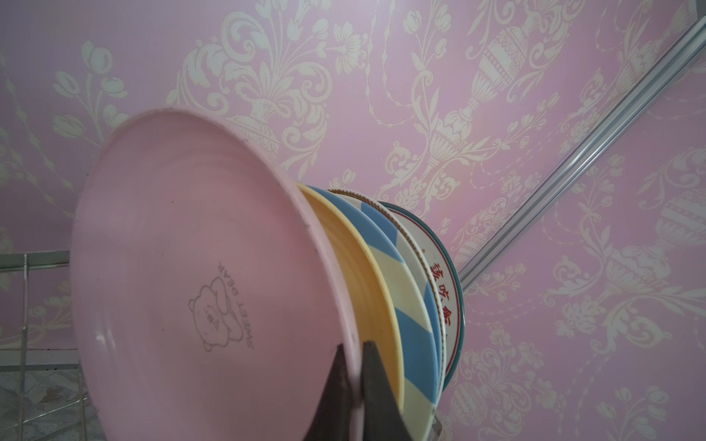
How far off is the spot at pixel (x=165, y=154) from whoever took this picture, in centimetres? 12.2
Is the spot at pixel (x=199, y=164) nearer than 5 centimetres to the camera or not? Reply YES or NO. NO
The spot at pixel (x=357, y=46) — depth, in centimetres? 30.1
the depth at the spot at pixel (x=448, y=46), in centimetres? 33.4
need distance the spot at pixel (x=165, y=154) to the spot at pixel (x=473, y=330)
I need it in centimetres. 72.5
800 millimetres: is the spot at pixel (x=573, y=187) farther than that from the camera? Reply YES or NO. NO
